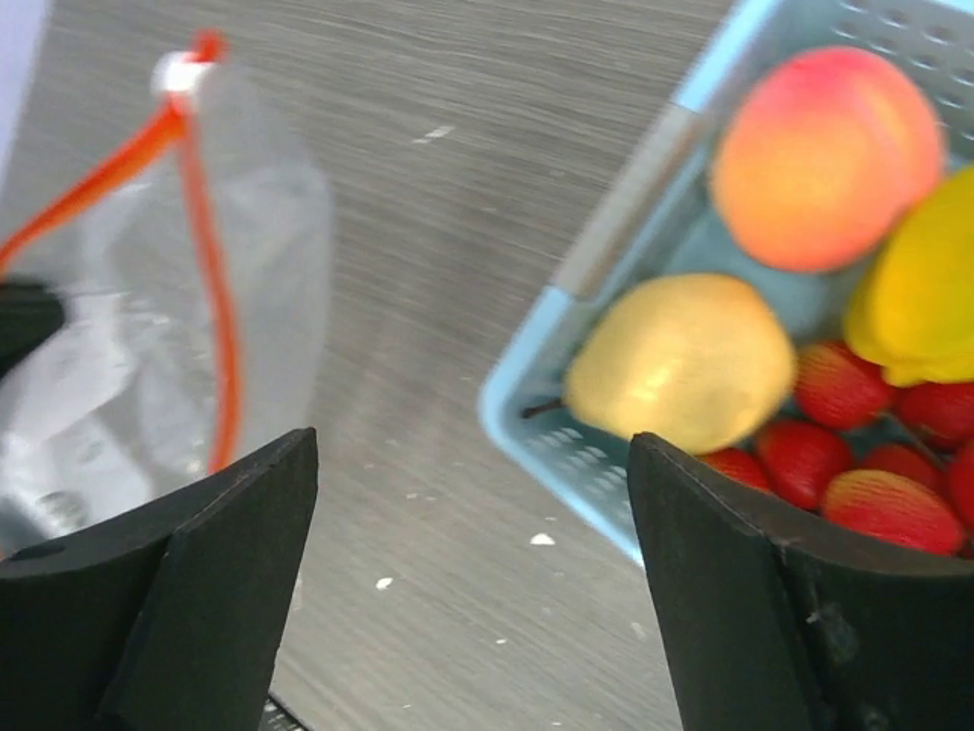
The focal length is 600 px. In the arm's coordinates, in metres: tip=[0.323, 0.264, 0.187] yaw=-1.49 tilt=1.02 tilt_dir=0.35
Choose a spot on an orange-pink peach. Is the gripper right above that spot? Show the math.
Orange-pink peach: at (833, 145)
Spot straight below the gripper: (609, 435)
Gap right in the picture ≈ 0.095 m
Gap up in the picture ≈ 0.101 m
Picture right, in the arm's axes = (cos(yaw), sin(yaw)) = (cos(-1.49), sin(-1.49)) = (0.081, -0.997)
Picture up, in the arm's axes = (-sin(yaw), cos(yaw)) = (0.997, 0.081)
Move = gap right × picture right + gap up × picture up = 0.095 × (0.081, -0.997) + 0.101 × (0.997, 0.081) = (0.108, -0.087) m
Goal = tip + move = (0.323, 0.264) + (0.108, -0.087) = (0.431, 0.177) m
Length of the move = √(0.108² + (-0.087)²) = 0.139 m
Lined up (within 0.02 m)? 0.139 ≥ 0.02, so no
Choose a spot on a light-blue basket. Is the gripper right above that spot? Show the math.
Light-blue basket: at (655, 227)
Spot straight below the gripper: (609, 435)
Gap right in the picture ≈ 0.031 m
Gap up in the picture ≈ 0.088 m
Picture right, in the arm's axes = (cos(yaw), sin(yaw)) = (cos(-1.49), sin(-1.49)) = (0.081, -0.997)
Picture up, in the arm's axes = (-sin(yaw), cos(yaw)) = (0.997, 0.081)
Move = gap right × picture right + gap up × picture up = 0.031 × (0.081, -0.997) + 0.088 × (0.997, 0.081) = (0.090, -0.024) m
Goal = tip + move = (0.323, 0.264) + (0.090, -0.024) = (0.413, 0.240) m
Length of the move = √(0.090² + (-0.024)²) = 0.093 m
Lined up (within 0.02 m)? 0.093 ≥ 0.02, so no
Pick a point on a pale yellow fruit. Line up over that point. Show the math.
Pale yellow fruit: at (688, 364)
Spot straight below the gripper: (609, 435)
Gap right in the picture ≈ 0.044 m
Gap up in the picture ≈ 0.027 m
Picture right, in the arm's axes = (cos(yaw), sin(yaw)) = (cos(-1.49), sin(-1.49)) = (0.081, -0.997)
Picture up, in the arm's axes = (-sin(yaw), cos(yaw)) = (0.997, 0.081)
Move = gap right × picture right + gap up × picture up = 0.044 × (0.081, -0.997) + 0.027 × (0.997, 0.081) = (0.030, -0.042) m
Goal = tip + move = (0.323, 0.264) + (0.030, -0.042) = (0.353, 0.222) m
Length of the move = √(0.030² + (-0.042)²) = 0.052 m
Already lined up (within 0.02 m)? 0.052 ≥ 0.02, so no
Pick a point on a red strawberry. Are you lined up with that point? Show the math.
Red strawberry: at (884, 506)
Spot straight below the gripper: (609, 435)
Gap right in the picture ≈ 0.106 m
Gap up in the picture ≈ -0.024 m
Picture right, in the arm's axes = (cos(yaw), sin(yaw)) = (cos(-1.49), sin(-1.49)) = (0.081, -0.997)
Picture up, in the arm's axes = (-sin(yaw), cos(yaw)) = (0.997, 0.081)
Move = gap right × picture right + gap up × picture up = 0.106 × (0.081, -0.997) + (-0.024) × (0.997, 0.081) = (-0.015, -0.108) m
Goal = tip + move = (0.323, 0.264) + (-0.015, -0.108) = (0.308, 0.156) m
Length of the move = √((-0.015)² + (-0.108)²) = 0.109 m
Lined up (within 0.02 m)? 0.109 ≥ 0.02, so no
